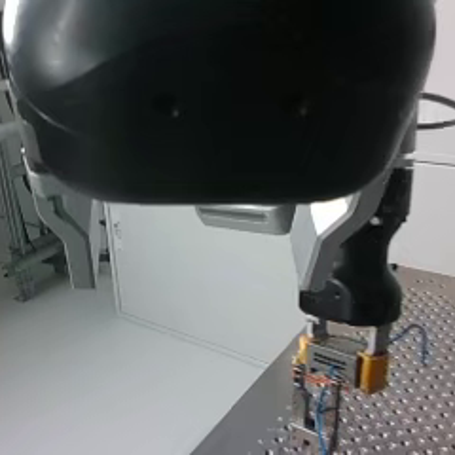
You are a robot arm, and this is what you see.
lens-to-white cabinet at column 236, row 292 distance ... 1688 mm
